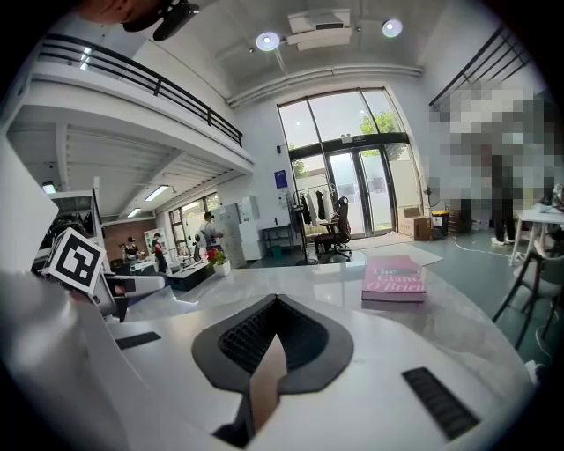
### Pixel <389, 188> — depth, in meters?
The depth is 2.91 meters.

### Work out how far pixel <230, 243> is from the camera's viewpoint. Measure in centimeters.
That's 349 centimeters.

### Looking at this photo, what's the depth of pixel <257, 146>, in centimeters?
The camera is 331 centimeters from pixel <257, 146>.

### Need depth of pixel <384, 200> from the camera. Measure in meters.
Roughly 3.01 meters from the viewpoint.

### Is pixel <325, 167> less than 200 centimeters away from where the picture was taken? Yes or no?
no

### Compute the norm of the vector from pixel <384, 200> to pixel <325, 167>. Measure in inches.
Close to 73 inches.

